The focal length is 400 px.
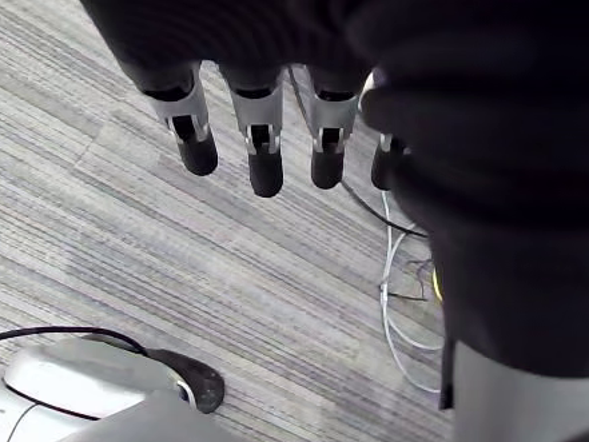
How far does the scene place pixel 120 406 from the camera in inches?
8.72

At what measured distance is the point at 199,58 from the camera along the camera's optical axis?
85 millimetres

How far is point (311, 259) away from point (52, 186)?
0.37 meters

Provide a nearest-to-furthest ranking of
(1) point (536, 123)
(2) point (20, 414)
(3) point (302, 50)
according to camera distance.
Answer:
(1) point (536, 123)
(3) point (302, 50)
(2) point (20, 414)

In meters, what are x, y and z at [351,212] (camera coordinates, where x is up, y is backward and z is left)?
(0.011, -0.671, -0.096)

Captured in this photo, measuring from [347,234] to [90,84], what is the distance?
0.45 meters

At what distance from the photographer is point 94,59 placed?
0.62 metres

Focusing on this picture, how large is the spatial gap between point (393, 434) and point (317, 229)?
332mm

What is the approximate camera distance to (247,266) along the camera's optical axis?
0.59 m

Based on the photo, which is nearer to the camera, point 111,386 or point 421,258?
point 111,386

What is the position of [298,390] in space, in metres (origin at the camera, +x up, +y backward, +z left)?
(-0.240, -0.553, -0.006)

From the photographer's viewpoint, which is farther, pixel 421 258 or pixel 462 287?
pixel 421 258

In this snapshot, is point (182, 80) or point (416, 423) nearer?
point (182, 80)

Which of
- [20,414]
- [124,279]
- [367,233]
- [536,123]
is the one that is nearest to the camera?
[536,123]

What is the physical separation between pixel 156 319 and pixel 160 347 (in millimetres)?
37

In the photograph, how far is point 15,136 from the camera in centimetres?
55.4

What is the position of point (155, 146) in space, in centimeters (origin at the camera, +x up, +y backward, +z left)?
(10.9, -61.0, 20.6)

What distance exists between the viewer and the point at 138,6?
0.235ft

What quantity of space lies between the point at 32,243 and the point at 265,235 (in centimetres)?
30.2

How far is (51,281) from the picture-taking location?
514mm

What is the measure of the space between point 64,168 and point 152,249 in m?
0.16

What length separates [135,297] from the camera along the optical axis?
0.53 metres

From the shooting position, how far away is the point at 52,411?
20.4cm
